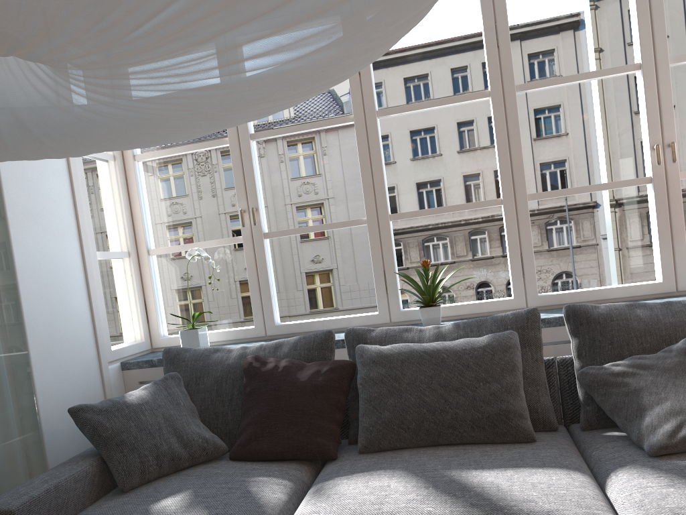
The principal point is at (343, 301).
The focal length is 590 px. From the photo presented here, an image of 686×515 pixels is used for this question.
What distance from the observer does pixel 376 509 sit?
176cm

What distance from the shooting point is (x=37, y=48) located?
68 centimetres

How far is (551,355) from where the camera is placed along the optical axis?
2652 mm

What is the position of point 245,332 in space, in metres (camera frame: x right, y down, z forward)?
(-0.54, 0.17, 3.26)

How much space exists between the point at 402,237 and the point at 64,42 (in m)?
59.0

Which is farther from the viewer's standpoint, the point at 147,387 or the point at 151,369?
the point at 151,369

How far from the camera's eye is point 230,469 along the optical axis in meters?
2.26

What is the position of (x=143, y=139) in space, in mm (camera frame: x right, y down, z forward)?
(-391, -318, 1163)

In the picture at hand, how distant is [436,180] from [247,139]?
56.0m

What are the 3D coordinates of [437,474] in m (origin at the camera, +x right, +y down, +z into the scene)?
(0.31, 0.56, 1.94)

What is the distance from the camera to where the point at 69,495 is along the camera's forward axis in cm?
205

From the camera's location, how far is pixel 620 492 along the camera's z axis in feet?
5.58

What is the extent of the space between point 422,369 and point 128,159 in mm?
2101

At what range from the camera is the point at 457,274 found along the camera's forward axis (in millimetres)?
57186

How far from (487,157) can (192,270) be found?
32257 mm

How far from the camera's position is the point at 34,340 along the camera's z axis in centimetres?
249

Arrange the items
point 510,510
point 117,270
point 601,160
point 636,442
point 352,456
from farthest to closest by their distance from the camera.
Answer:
point 117,270, point 601,160, point 352,456, point 636,442, point 510,510

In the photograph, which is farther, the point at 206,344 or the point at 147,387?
the point at 206,344

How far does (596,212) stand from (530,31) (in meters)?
16.7

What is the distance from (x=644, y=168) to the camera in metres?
47.0

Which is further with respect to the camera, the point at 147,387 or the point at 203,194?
the point at 203,194

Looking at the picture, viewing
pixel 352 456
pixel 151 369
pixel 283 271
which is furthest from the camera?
pixel 283 271

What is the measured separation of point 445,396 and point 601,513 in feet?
2.43
